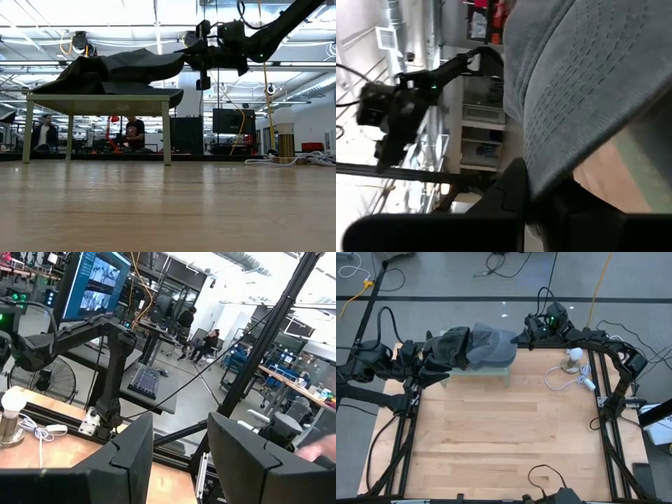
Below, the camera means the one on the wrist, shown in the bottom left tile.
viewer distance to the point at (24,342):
17.6 in.
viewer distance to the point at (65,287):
40.2 in.
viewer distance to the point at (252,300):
205.4 in.
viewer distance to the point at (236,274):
209.9 in.
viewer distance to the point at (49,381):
78.8 in.
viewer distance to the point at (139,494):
2.8 in.
